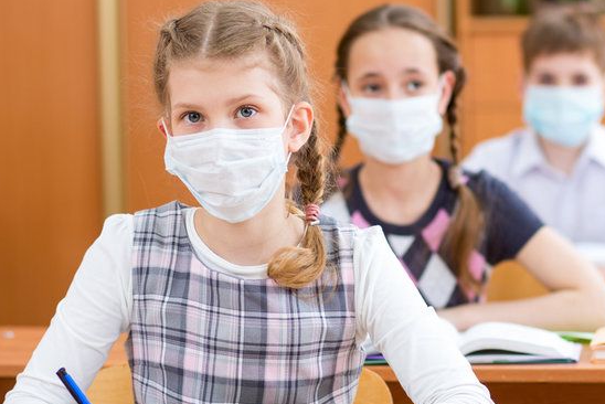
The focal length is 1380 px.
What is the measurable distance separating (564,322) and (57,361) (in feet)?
3.61

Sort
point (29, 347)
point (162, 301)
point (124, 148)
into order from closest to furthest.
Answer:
1. point (162, 301)
2. point (29, 347)
3. point (124, 148)

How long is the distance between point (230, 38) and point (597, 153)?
2.30m

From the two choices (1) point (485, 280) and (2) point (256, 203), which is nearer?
(2) point (256, 203)

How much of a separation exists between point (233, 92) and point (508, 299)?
1184 mm

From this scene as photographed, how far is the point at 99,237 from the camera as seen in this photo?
66.8 inches

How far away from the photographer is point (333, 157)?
88.9 inches

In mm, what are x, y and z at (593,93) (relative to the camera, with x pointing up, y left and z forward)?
(294, -787, 3706)

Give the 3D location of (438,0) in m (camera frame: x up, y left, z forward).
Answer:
(0.80, -0.54, 5.48)

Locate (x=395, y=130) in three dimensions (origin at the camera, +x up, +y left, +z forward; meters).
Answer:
(0.13, -0.17, 2.56)

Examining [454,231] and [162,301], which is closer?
[162,301]

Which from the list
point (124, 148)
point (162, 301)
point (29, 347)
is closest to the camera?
point (162, 301)

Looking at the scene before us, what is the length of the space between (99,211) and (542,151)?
8.09 ft

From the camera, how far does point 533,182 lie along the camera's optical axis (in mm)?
3766

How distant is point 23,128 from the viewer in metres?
5.72

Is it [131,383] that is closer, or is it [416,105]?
[131,383]

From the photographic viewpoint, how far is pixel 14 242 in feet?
18.9

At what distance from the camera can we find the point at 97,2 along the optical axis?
221 inches

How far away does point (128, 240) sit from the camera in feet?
5.52

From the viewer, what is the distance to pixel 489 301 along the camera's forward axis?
2.62 meters

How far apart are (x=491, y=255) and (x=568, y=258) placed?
14 cm

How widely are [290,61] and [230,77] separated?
0.11 metres

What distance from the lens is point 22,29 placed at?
5676 mm
